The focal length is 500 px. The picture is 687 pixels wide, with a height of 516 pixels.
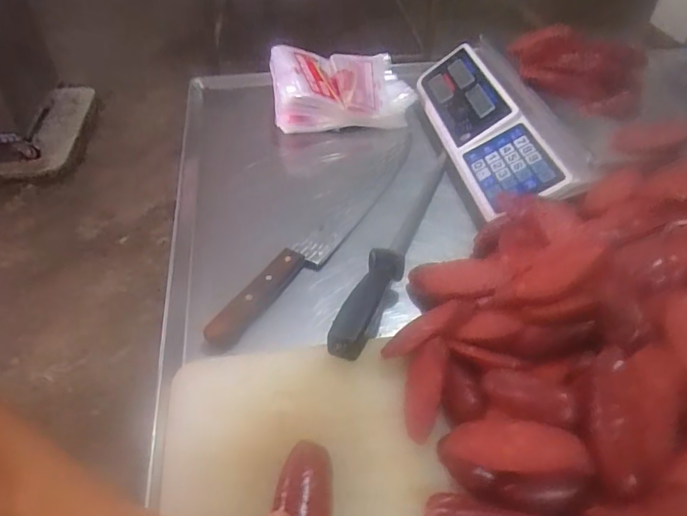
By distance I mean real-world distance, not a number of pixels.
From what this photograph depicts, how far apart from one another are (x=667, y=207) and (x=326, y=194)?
36.2 centimetres

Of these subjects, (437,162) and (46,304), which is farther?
(46,304)

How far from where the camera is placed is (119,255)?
1.732m

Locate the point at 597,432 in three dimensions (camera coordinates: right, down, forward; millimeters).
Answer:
(159, 109, 315)

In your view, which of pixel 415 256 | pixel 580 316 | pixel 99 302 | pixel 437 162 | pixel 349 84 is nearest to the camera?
pixel 580 316

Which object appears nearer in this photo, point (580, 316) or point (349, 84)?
point (580, 316)

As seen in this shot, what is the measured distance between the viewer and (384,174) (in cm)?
64.6

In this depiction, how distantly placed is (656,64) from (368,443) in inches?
42.07

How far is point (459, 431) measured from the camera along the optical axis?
360 mm

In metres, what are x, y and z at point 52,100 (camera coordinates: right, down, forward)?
(-1.287, -0.699, 2.232)

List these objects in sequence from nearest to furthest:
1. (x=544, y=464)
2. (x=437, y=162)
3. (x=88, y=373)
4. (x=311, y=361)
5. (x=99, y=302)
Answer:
(x=544, y=464) → (x=311, y=361) → (x=437, y=162) → (x=88, y=373) → (x=99, y=302)

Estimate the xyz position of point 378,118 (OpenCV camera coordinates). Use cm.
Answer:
(5.0, -20.1, 72.6)

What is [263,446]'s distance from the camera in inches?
14.83

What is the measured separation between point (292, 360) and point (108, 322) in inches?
52.76

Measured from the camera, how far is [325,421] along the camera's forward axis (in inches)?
15.27

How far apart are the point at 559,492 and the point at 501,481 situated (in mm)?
36

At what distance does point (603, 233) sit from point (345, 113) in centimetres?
39.6

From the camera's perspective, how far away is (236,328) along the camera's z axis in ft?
1.540

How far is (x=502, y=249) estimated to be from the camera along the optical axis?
505 mm

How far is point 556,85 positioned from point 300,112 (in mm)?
338

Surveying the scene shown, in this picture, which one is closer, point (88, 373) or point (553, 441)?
point (553, 441)

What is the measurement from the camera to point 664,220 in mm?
420

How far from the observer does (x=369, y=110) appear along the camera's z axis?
72.3 centimetres
